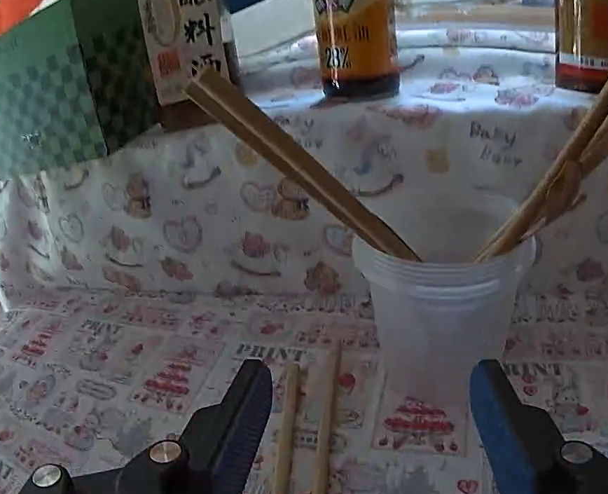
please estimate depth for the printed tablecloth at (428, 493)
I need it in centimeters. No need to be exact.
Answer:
Estimated at 19 cm.
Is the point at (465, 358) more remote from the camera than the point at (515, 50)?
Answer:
Nope
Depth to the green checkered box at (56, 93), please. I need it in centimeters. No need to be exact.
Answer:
It's roughly 29 cm from the lens.
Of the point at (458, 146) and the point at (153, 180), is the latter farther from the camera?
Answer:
Yep
